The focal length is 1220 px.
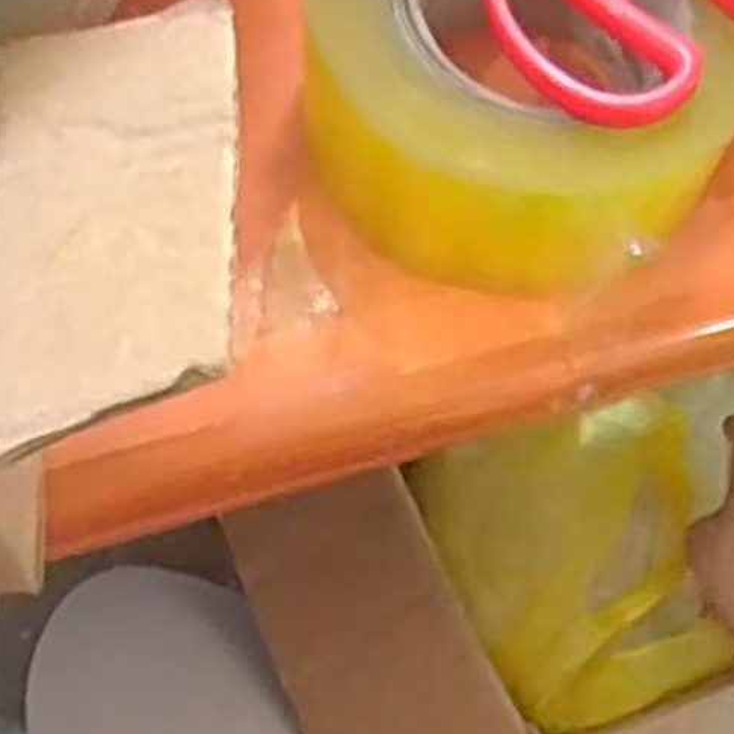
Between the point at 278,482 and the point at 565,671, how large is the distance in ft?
0.649

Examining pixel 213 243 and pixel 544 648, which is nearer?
pixel 213 243

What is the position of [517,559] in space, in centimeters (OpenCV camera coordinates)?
(6.0, 7.7, 47.7)

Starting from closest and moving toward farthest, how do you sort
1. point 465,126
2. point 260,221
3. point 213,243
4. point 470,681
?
point 213,243 → point 465,126 → point 260,221 → point 470,681

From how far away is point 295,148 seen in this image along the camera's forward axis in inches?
14.24

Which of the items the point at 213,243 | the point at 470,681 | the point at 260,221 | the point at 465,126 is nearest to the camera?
the point at 213,243

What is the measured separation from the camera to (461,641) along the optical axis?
1.478 ft

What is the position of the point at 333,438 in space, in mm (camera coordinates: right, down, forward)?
(-9, 19, 326)

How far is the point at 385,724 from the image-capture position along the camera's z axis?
1.496 feet

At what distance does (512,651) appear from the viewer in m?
0.475

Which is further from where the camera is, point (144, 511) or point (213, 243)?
point (144, 511)

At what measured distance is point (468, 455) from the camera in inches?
18.92

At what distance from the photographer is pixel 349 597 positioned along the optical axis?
468 mm

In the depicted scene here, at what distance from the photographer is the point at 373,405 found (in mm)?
327

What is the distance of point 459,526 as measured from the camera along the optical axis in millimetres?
481

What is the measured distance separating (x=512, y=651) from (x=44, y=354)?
0.942 ft

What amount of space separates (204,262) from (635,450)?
0.935 feet

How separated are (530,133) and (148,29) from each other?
0.096m

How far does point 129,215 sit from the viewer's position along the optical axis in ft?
0.830

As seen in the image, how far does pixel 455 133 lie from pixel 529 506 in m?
0.212

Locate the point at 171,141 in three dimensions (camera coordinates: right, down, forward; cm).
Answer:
(-4.0, -4.7, 26.0)

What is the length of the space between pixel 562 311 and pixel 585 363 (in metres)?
0.016
